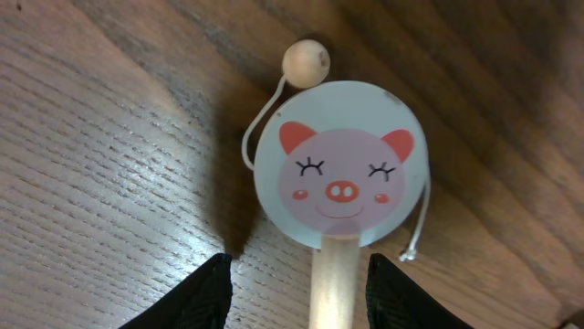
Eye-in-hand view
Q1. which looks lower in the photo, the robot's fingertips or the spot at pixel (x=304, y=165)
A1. The robot's fingertips.

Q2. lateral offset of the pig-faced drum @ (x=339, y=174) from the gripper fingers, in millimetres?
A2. Right 14mm.

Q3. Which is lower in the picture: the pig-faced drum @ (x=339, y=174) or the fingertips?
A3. The fingertips.

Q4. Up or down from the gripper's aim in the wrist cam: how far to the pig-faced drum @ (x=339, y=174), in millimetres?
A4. Up 32mm.

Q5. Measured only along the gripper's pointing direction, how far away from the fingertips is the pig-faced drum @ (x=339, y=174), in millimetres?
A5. ~5mm.

